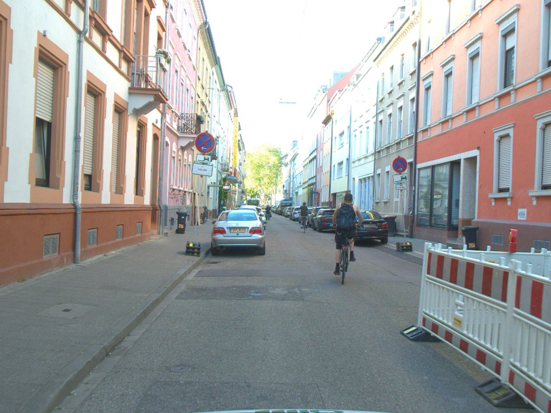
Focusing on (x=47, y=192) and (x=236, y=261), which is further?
(x=236, y=261)

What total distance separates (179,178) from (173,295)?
18.6 m

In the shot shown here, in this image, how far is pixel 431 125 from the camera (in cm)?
2615

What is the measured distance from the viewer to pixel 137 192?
18.6 m

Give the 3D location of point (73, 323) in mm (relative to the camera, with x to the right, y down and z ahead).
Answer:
(-2370, 1307, 6503)

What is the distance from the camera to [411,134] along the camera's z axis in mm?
29283

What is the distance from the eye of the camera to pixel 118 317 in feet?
23.1

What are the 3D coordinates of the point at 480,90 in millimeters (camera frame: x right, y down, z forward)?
(7572, -4083, 20587)

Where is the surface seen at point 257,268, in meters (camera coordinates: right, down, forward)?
(-0.43, 1.46, 13.64)

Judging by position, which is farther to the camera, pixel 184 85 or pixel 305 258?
pixel 184 85

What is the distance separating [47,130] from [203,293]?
4463 mm

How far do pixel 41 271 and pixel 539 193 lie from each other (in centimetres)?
1324

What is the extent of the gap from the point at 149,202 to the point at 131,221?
299 cm

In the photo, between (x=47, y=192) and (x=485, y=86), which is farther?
(x=485, y=86)

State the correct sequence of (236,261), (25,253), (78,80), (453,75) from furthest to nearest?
(453,75) → (236,261) → (78,80) → (25,253)

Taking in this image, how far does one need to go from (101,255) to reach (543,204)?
1209cm

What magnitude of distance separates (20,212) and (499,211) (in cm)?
1522

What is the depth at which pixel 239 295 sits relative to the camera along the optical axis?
9.47 m

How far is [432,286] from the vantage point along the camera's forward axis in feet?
21.9

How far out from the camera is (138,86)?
55.8ft

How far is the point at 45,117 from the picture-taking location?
34.1 feet

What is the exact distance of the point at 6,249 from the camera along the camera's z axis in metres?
8.33

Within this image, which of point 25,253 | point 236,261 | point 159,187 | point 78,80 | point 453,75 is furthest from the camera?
point 453,75
